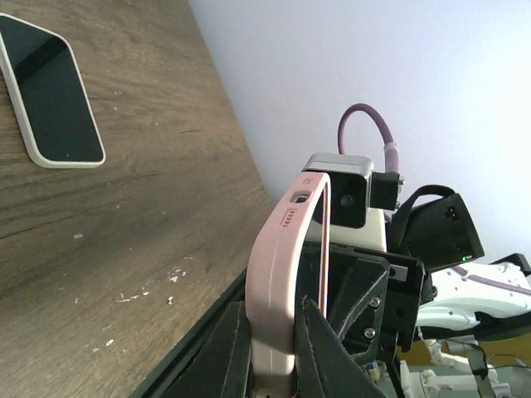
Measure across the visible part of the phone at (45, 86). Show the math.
Physical span ≈ 15.4 cm
Endpoints: (24, 20), (71, 167)
Apparent span = sqrt((71 - 24)^2 + (167 - 20)^2) = 154 px
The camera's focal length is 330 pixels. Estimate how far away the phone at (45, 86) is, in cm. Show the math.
Distance from the camera = focal length * physical span / apparent span = 330 * 15.4 / 154 = 33.0 cm
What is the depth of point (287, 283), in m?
0.082
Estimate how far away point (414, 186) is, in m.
0.699
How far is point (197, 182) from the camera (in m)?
0.516
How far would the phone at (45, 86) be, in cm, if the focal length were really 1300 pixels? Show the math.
Distance from the camera = focal length * physical span / apparent span = 1300 * 15.4 / 154 = 130.0 cm
